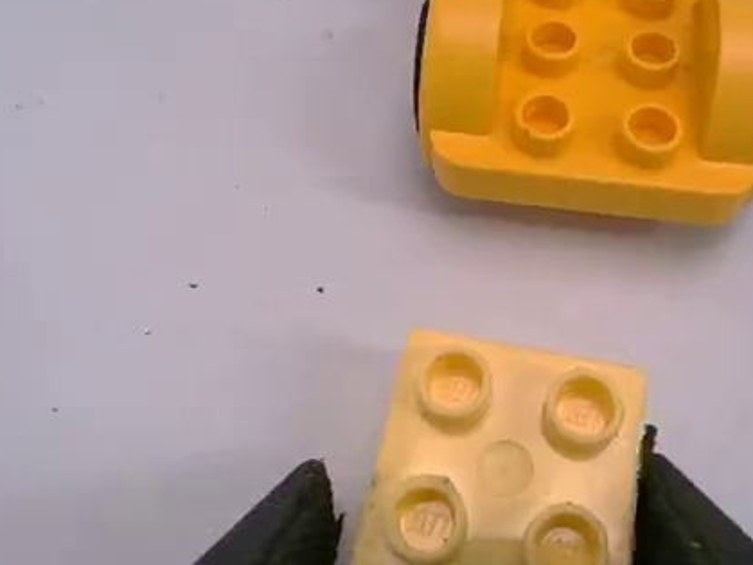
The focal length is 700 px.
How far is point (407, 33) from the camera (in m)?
0.15
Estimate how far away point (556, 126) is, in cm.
11.2
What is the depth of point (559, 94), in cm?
10.9
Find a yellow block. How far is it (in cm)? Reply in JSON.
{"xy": [493, 540], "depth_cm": 8.3}
